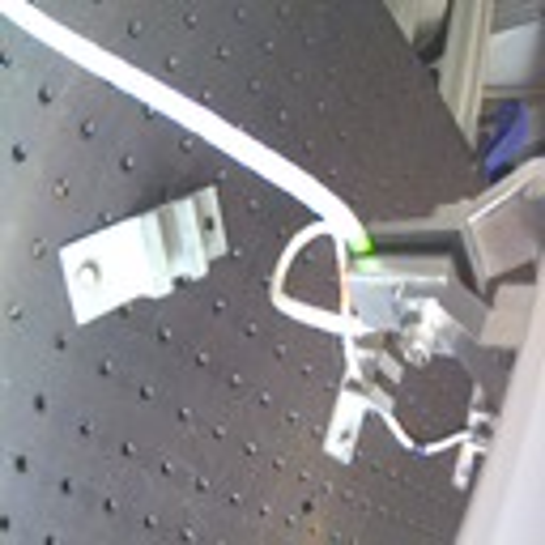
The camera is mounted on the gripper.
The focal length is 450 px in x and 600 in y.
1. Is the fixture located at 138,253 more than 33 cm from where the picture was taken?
No
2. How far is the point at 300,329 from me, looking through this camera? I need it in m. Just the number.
0.287
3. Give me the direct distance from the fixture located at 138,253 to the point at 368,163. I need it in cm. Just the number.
18.4
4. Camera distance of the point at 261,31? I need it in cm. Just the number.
26.6
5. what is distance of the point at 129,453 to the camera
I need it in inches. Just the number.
8.7
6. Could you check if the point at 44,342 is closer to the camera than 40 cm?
Yes
